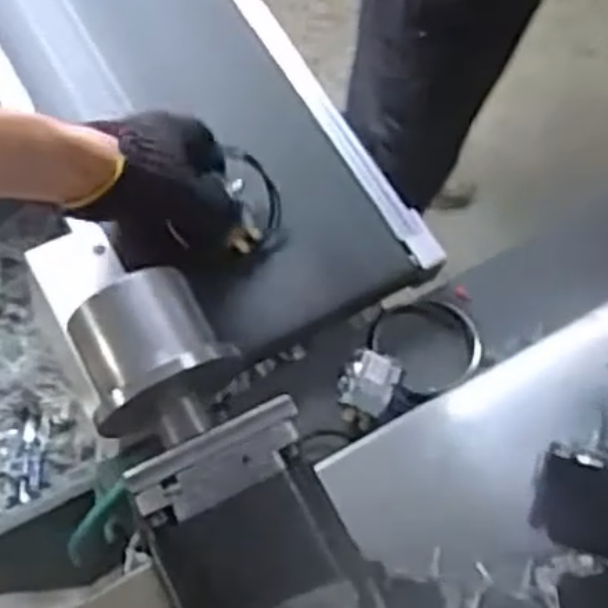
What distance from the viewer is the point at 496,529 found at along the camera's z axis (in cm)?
65.7

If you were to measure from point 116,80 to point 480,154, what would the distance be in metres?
1.29

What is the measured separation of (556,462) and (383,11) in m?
0.65

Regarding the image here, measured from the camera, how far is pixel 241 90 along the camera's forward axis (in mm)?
791

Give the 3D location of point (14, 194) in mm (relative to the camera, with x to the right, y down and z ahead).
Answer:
(-170, -65, 534)

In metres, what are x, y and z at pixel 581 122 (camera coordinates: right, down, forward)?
(0.587, -0.386, 2.011)

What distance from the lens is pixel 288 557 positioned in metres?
0.42

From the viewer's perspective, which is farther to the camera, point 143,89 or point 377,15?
point 377,15

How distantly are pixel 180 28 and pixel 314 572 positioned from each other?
534 millimetres

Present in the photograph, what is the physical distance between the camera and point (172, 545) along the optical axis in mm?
422

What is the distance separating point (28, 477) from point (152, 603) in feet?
1.57

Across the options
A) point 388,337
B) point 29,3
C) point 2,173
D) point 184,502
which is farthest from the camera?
point 29,3

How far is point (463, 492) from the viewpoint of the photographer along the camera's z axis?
2.193 feet

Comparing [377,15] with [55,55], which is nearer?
[55,55]

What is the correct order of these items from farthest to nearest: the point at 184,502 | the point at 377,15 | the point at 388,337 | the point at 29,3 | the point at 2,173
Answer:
1. the point at 377,15
2. the point at 29,3
3. the point at 388,337
4. the point at 2,173
5. the point at 184,502

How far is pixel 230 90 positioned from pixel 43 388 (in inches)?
16.67

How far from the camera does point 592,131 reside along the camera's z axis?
1992 mm

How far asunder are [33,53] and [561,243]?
1.694 ft

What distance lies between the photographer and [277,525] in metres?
0.43

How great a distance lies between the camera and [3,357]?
1.02m

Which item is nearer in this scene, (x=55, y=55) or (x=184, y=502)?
(x=184, y=502)

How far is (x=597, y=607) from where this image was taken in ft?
1.42

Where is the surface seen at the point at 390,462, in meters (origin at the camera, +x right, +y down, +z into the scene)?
(0.063, 0.115, 0.678)
